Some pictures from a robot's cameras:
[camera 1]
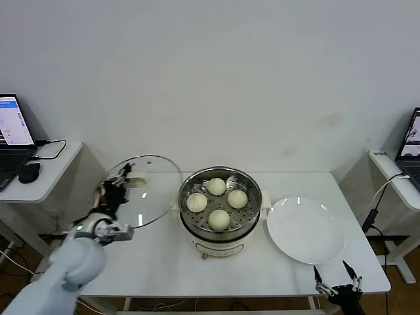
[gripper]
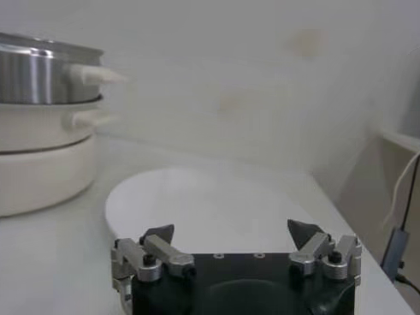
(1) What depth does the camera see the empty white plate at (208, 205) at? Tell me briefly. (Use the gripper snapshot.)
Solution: Close to 48.4 centimeters.
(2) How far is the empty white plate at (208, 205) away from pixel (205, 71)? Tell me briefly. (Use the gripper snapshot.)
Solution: About 37.8 centimeters, straight-line.
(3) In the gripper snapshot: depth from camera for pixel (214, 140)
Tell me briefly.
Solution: About 76.2 centimeters from the camera.
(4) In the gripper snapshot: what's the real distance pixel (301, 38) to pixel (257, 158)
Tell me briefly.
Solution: About 31.7 centimeters.
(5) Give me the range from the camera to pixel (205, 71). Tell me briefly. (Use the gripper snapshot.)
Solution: Approximately 71.5 centimeters.
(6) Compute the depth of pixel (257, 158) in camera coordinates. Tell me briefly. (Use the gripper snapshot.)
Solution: Pixel (257, 158) sits about 76.5 centimeters away.
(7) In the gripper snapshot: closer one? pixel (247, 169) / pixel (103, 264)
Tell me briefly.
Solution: Pixel (103, 264) is closer.
